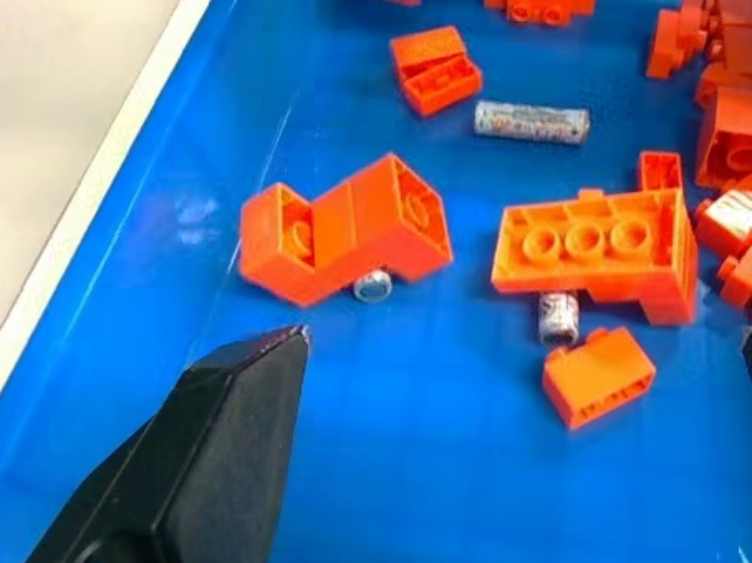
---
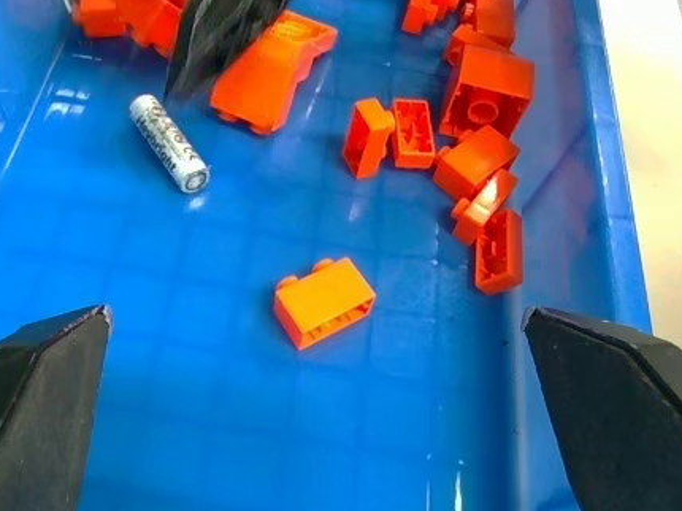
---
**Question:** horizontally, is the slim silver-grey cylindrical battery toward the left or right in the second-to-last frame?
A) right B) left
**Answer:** A) right

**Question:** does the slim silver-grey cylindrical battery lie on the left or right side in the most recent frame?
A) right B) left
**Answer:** B) left

